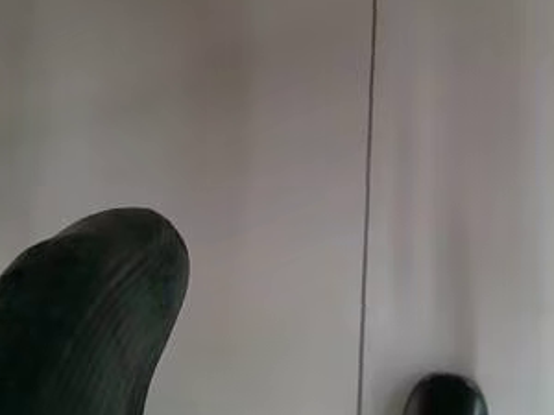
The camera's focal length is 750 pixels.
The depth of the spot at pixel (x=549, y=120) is 62.2 centimetres.
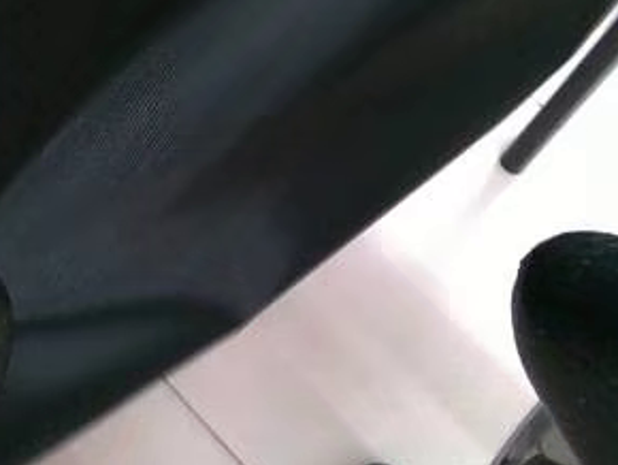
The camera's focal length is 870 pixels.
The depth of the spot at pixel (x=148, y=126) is 10.6 centimetres.
